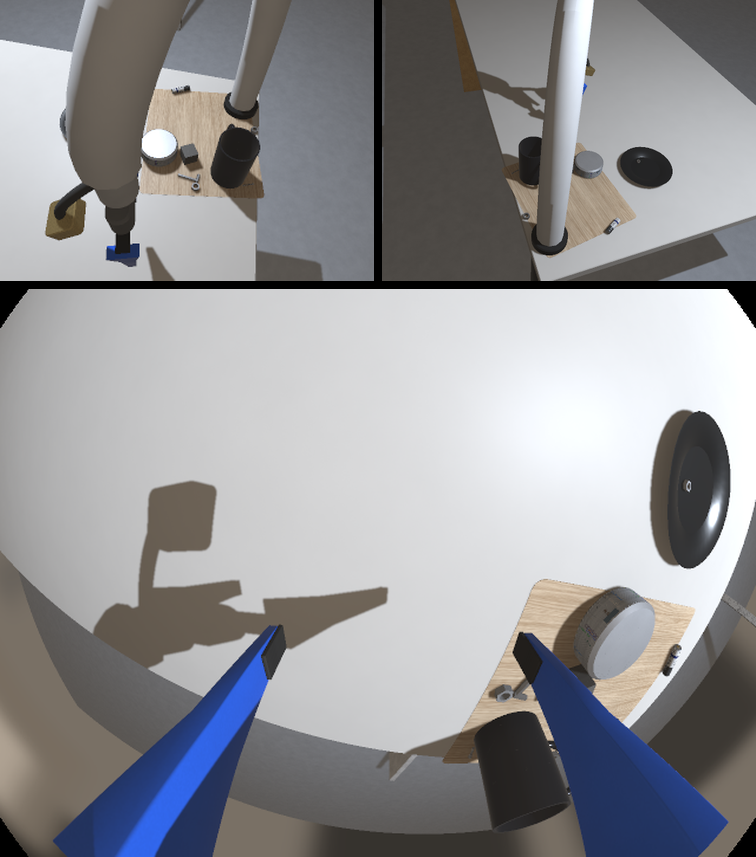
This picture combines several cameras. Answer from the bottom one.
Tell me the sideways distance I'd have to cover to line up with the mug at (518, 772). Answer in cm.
Right by 11.8 centimetres
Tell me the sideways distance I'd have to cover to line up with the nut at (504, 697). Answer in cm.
Right by 10.8 centimetres
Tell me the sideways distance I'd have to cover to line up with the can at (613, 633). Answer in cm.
Right by 17.6 centimetres
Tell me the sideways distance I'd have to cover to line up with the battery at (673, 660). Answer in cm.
Right by 38.9 centimetres
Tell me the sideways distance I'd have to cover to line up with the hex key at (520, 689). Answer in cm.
Right by 12.3 centimetres
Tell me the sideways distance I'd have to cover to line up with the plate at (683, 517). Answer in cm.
Right by 28.0 centimetres
